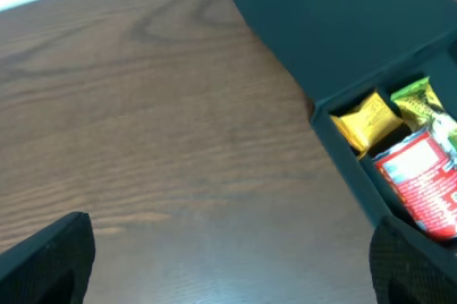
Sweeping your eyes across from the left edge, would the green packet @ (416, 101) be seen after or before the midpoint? After.
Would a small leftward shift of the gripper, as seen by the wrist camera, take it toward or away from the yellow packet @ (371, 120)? Away from.
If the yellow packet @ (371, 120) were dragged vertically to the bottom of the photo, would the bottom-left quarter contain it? No.
